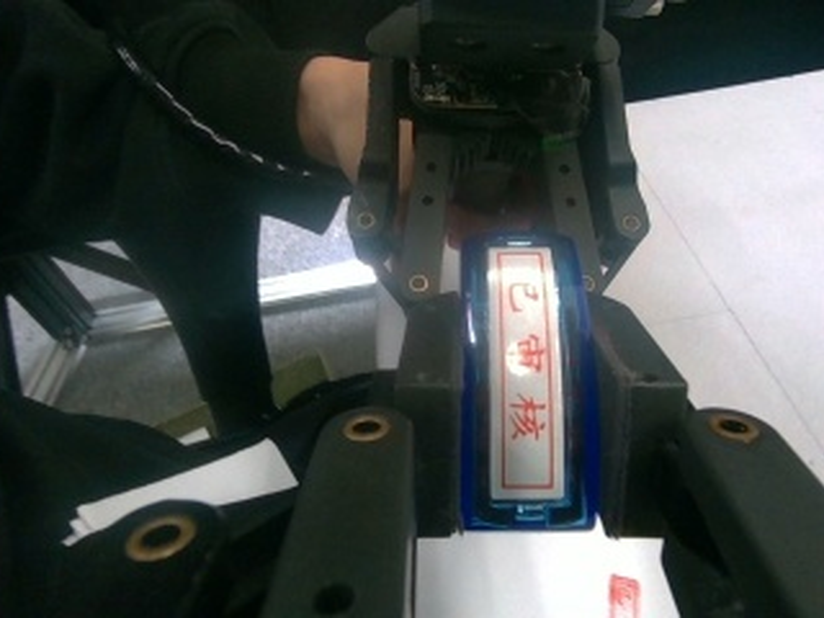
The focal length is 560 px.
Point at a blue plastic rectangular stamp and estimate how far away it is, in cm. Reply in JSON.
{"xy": [529, 397], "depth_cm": 8.3}
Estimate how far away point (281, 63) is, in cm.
25.3
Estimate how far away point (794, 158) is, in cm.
39.9
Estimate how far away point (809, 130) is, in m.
0.422
